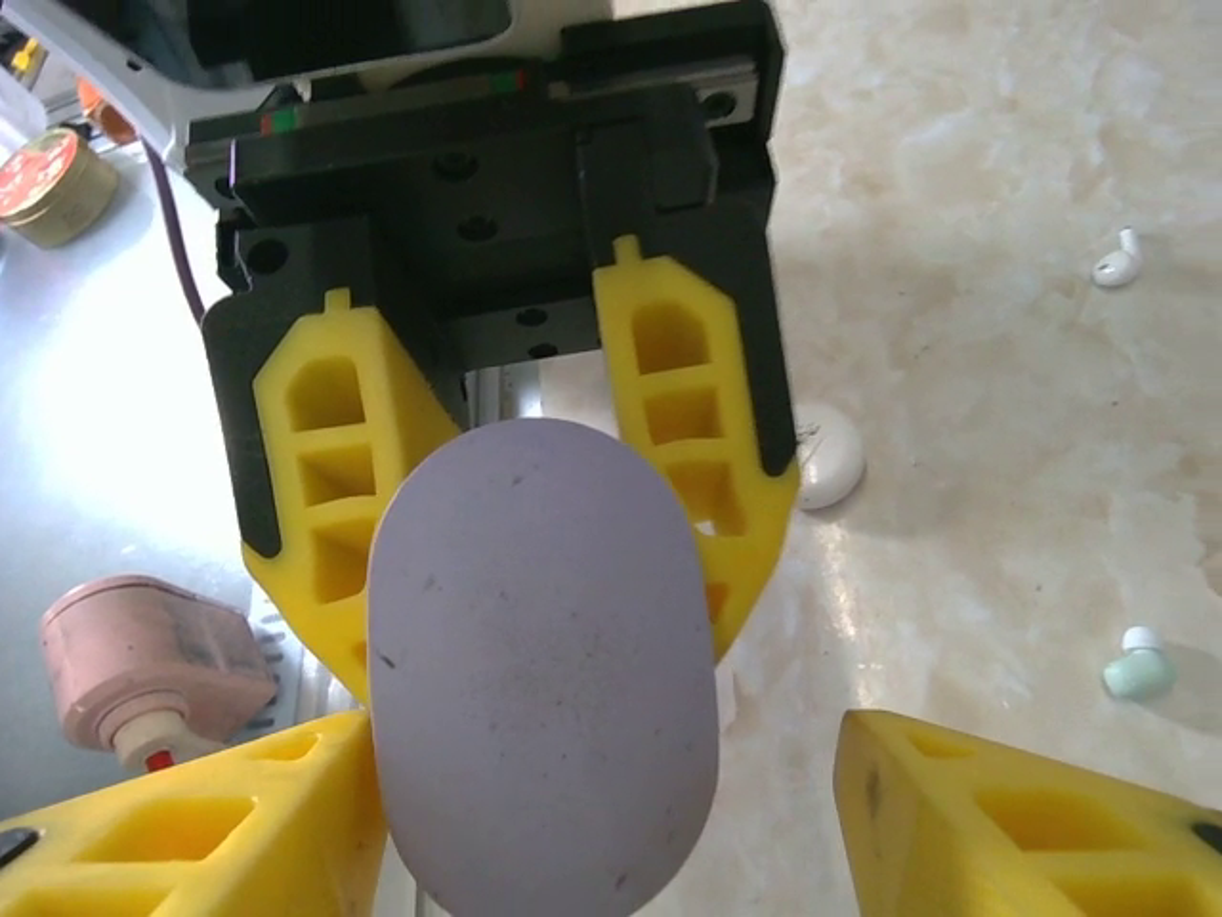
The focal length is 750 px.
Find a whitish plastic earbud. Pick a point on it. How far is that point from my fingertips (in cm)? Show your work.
Where the fingertips would meet: at (616, 750), depth ≈ 9.3 cm
Whitish plastic earbud: at (1117, 256), depth ≈ 33.2 cm
Forward = object depth - fingertip depth = 33.2 - 9.3 = 23.9 cm
Right of the fingertips ≈ 22.5 cm
Down from the fingertips ≈ -12.9 cm
Total distance = √(forward² + right² + down²) = √(23.9² + 22.5² + (-12.9)²) = 35.3 cm
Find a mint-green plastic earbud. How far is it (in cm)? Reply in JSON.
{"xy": [1142, 663], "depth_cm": 26.0}
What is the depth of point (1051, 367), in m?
0.328
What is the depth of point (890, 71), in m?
0.432
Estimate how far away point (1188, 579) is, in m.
0.277
